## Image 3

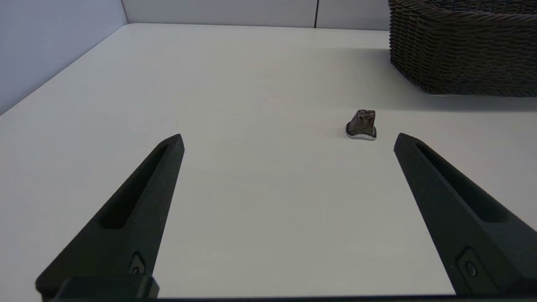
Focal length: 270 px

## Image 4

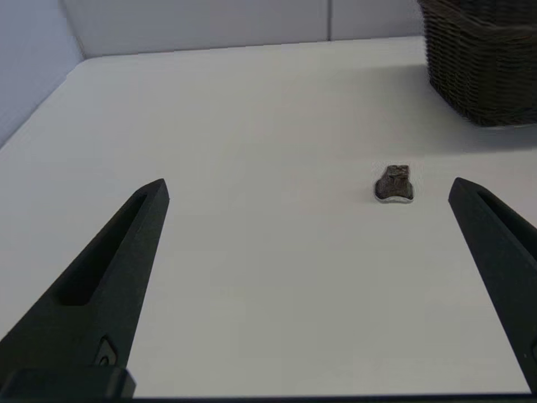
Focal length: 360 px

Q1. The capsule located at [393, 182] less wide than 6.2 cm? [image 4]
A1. Yes

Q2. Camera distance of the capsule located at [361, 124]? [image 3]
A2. 29.4 cm

